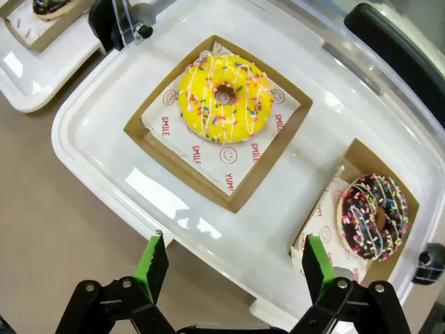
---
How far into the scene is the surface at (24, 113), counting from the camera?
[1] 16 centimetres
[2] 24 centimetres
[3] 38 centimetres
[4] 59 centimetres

[2]

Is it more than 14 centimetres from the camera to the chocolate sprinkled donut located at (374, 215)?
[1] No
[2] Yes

[2]

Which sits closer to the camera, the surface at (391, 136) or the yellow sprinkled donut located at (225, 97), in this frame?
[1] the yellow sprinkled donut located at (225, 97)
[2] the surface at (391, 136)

[1]

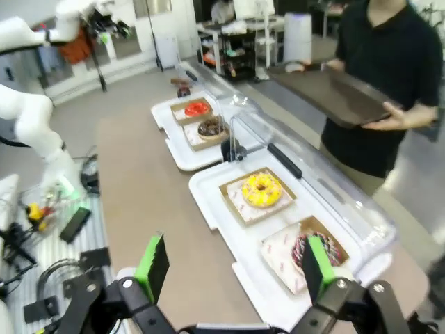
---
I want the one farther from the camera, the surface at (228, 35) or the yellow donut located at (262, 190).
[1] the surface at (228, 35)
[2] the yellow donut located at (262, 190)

[1]

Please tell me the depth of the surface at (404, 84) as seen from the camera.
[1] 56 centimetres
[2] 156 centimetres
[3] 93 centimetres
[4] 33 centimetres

[1]

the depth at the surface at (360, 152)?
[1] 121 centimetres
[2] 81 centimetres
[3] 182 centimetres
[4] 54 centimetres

[2]

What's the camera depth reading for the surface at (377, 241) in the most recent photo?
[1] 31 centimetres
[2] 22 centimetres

[1]

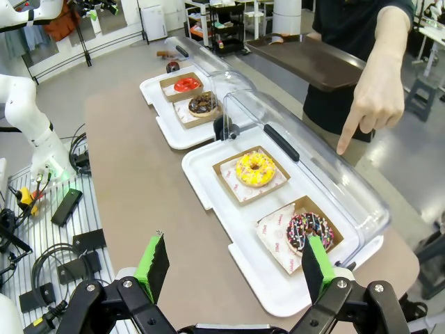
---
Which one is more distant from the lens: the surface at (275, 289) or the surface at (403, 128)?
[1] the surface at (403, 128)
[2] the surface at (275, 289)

[1]

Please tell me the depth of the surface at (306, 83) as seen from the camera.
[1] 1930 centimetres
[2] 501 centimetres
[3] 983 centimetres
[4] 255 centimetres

[4]

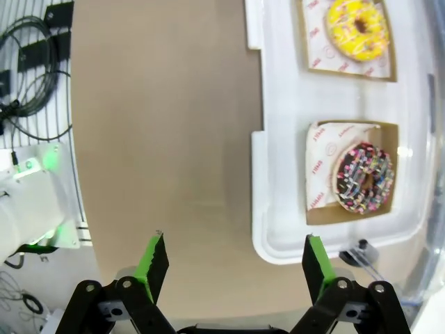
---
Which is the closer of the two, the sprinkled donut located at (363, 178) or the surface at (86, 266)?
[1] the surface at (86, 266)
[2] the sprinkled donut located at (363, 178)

[2]

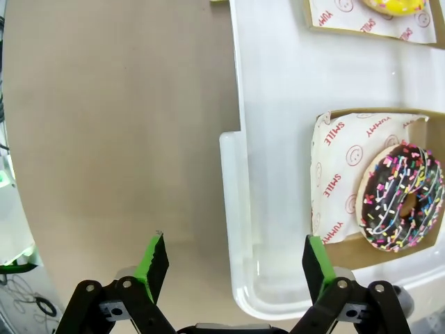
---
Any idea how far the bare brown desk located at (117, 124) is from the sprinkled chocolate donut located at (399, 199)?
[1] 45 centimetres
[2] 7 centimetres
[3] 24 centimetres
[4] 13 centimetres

[3]

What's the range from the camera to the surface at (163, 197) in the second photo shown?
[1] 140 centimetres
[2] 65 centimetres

[2]

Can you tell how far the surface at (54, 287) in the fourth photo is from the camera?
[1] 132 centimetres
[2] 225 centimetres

[1]

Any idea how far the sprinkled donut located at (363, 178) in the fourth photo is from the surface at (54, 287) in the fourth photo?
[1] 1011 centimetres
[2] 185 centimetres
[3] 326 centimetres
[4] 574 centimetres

[2]

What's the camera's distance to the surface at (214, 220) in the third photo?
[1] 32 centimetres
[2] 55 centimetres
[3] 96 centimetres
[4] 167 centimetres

[2]

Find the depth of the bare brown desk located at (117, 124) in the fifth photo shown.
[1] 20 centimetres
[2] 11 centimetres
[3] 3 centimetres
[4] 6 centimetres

[1]

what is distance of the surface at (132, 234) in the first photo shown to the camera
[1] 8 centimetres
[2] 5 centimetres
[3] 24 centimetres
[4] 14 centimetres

[3]

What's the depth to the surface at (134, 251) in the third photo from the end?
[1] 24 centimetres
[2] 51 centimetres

[2]

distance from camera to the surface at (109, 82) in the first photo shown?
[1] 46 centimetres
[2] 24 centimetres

[2]

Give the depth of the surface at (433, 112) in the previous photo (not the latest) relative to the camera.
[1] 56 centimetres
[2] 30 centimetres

[2]

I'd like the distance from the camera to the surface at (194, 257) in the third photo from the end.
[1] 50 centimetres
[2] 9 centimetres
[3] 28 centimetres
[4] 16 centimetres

[1]

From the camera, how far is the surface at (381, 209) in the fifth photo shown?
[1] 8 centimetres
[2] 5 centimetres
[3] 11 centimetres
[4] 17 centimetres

[4]

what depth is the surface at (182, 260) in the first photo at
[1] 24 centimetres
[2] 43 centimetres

[1]

